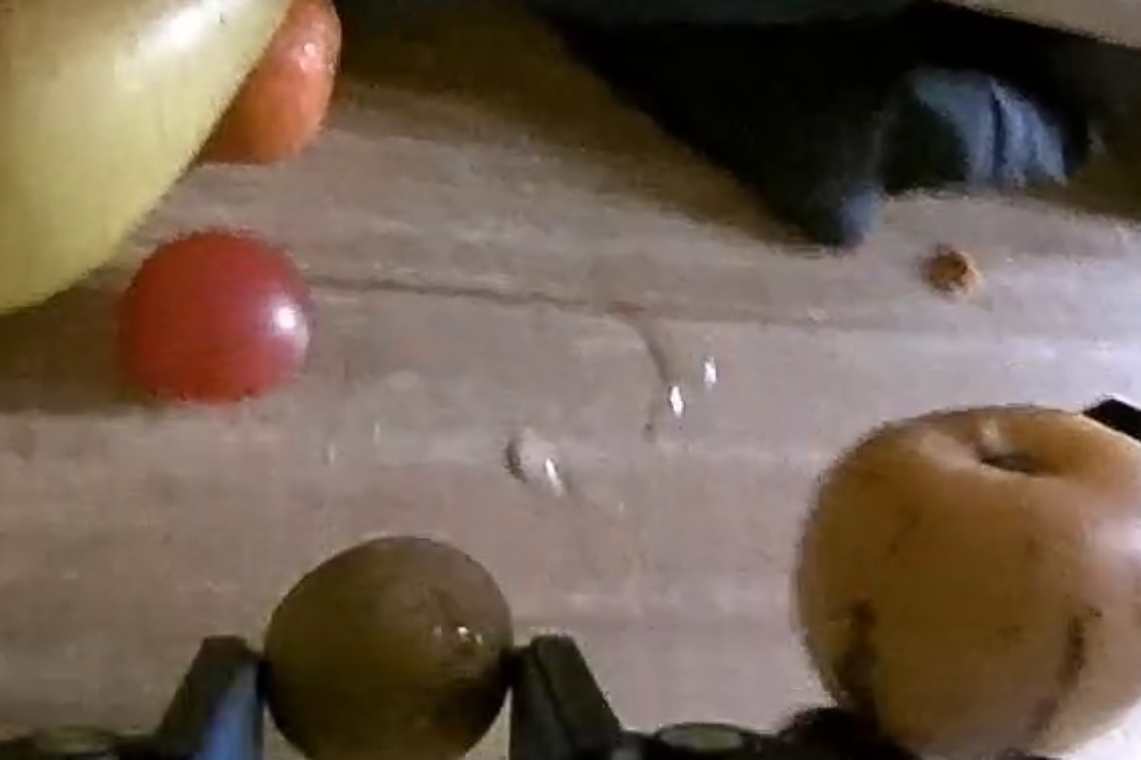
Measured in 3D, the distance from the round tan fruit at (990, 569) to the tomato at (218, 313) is 4.0 in.
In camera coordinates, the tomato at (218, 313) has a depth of 7.6 in.
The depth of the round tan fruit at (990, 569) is 5.6 in.
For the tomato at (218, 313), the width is 1.0 in.
